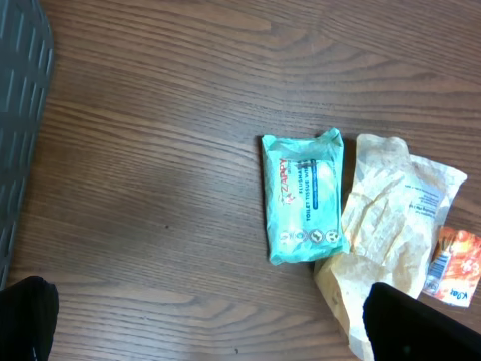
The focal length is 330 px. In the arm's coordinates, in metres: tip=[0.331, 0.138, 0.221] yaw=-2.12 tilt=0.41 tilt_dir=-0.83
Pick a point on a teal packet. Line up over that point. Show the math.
Teal packet: pixel (303, 160)
Spot straight below the gripper: (179, 200)
Offset right in the image ≈ 0.114 m
Offset up in the image ≈ 0.040 m
Image right, in the arm's axes = (cos(yaw), sin(yaw)) = (cos(-2.12), sin(-2.12)) = (-0.522, -0.853)
Image up, in the arm's axes = (-sin(yaw), cos(yaw)) = (0.853, -0.522)
Move = offset right · image right + offset up · image up = 0.114 · (-0.522, -0.853) + 0.040 · (0.853, -0.522) = (-0.025, -0.118) m
Target = tip + move = (0.331, 0.138) + (-0.025, -0.118) = (0.306, 0.020) m
Length of the move = √((-0.025)² + (-0.118)²) = 0.121 m
Lined up to begin with (within 0.02 m)? 0.121 ≥ 0.02, so no
